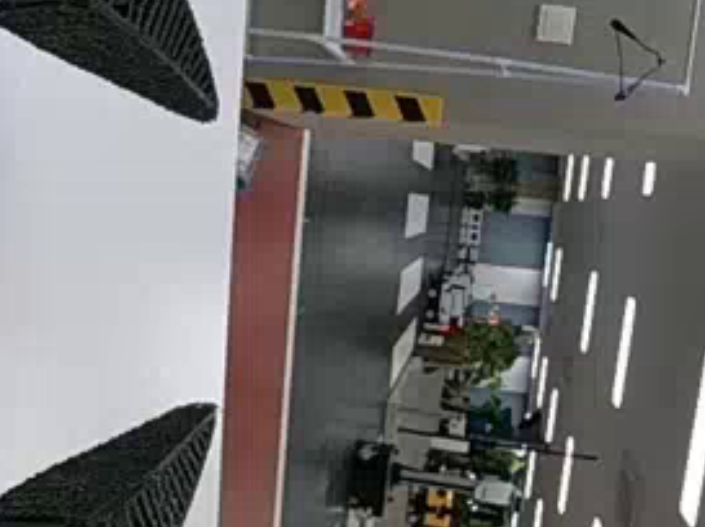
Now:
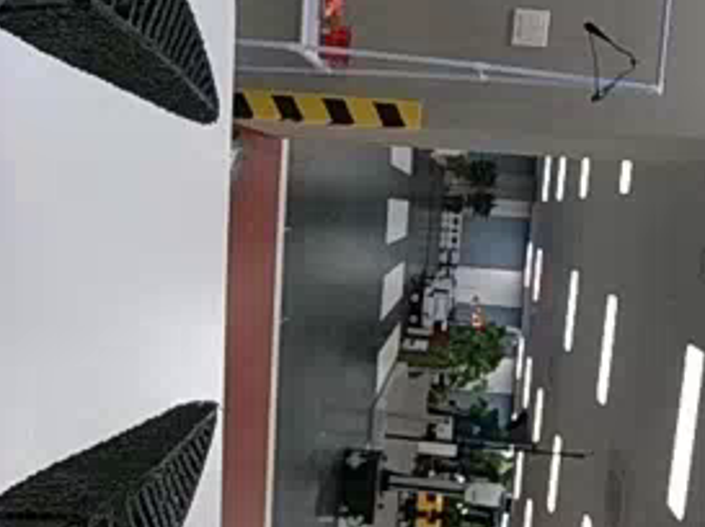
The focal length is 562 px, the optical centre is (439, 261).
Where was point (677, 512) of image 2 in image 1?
[690, 519]
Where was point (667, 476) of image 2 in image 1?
[680, 483]
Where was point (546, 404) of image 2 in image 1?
[560, 404]
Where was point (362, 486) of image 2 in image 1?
[373, 479]
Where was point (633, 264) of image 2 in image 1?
[654, 267]
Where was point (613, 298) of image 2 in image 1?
[632, 300]
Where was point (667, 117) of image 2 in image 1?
[692, 118]
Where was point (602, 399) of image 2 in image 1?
[617, 402]
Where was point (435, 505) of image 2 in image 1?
[445, 500]
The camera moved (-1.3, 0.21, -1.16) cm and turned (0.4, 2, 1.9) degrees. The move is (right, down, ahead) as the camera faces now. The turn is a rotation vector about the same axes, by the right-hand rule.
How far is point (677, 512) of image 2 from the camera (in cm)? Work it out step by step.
Match in image 1: (690, 519)
Lens distortion: small
With the camera's turn undone = (690, 519) rotated by (-0.4, -2, -1.9) degrees = (676, 512)
Shift in x = 676 - 677 = -1 px, too small to triangulate
Depth by eye ~ 400.3 cm
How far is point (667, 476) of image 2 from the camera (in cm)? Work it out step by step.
Match in image 1: (680, 483)
Lens distortion: small
With the camera's turn undone = (680, 483) rotated by (-0.4, -2, -1.9) degrees = (665, 477)
Shift in x = 665 - 667 = -2 px, too small to triangulate
Depth by eye ~ 434.3 cm
